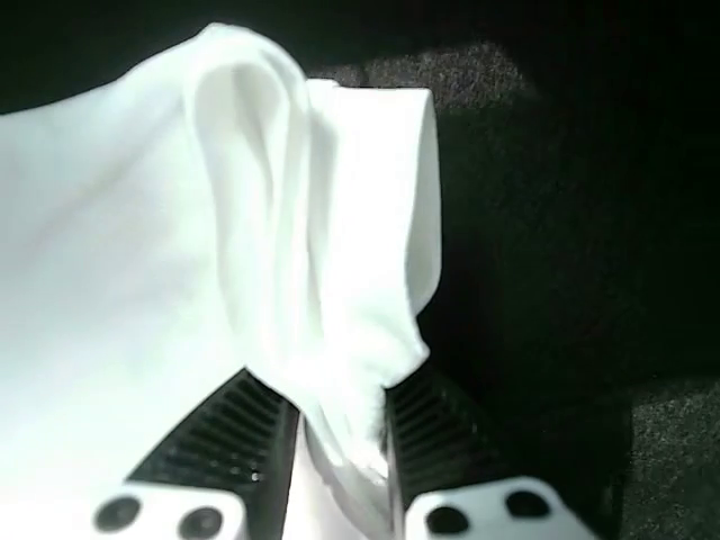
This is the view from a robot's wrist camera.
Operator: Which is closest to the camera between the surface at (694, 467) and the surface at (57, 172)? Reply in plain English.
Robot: The surface at (57, 172), it seems.
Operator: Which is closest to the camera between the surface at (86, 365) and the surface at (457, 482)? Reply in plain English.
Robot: The surface at (457, 482), it seems.
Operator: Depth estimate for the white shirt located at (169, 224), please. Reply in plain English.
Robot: It's 14.8cm away.
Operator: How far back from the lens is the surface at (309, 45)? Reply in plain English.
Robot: It's about 15.4cm away.
